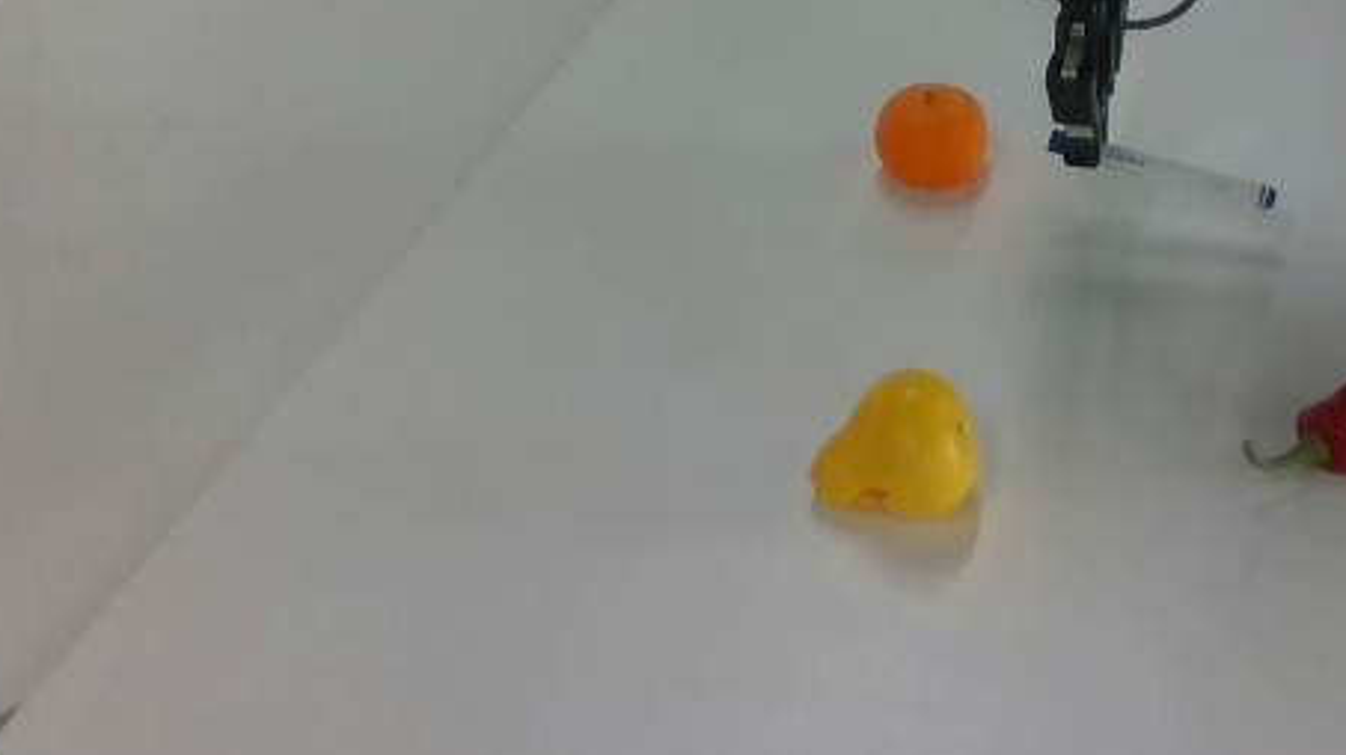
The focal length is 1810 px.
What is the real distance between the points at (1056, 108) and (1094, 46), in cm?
4.5
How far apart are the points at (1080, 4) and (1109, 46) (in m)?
0.042
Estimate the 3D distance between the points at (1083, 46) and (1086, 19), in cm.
1.6
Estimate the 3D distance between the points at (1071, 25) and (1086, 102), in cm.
4.6
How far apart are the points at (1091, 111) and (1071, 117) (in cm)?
2.1
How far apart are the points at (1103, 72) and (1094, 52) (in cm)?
2.4
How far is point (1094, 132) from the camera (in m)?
1.116
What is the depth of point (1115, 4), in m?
1.089
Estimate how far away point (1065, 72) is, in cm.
104.5
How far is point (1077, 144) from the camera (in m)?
1.116
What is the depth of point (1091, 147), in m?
1.119
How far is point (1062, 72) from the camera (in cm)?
104.6
